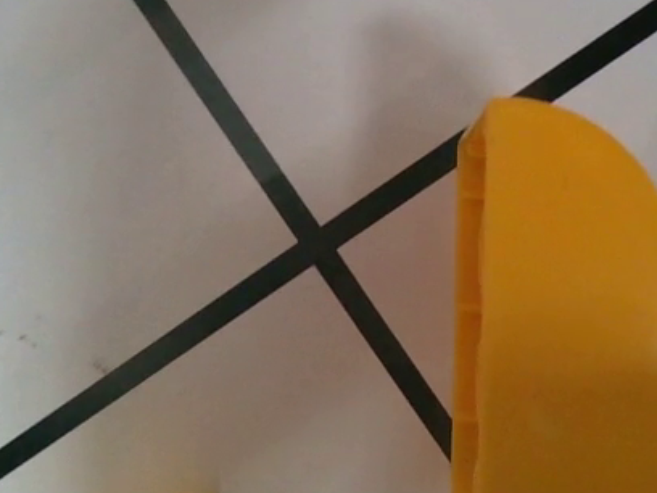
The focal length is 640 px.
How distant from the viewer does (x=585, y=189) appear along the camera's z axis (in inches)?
2.50

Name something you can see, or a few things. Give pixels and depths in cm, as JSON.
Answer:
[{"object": "table", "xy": [70, 140], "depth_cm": 9.7}]

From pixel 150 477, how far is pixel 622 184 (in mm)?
79

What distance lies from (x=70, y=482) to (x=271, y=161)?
0.190ft

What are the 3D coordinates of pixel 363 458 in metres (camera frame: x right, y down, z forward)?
(0.005, 0.032, 0.094)

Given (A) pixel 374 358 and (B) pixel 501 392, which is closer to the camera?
(B) pixel 501 392

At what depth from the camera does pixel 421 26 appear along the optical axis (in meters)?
0.091

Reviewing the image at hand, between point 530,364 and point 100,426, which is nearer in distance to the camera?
point 530,364

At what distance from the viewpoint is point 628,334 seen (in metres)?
0.059

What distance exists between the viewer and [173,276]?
0.096 metres

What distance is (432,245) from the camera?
92mm

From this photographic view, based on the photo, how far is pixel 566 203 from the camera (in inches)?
2.47

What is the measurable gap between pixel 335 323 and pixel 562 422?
0.137 feet

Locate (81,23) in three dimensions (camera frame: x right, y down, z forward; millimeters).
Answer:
(-35, -32, 97)

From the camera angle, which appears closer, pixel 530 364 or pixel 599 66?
pixel 530 364

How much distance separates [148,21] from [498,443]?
7.5 cm

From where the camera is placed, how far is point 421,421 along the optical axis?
0.305ft

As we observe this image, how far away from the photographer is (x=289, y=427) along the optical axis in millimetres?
95
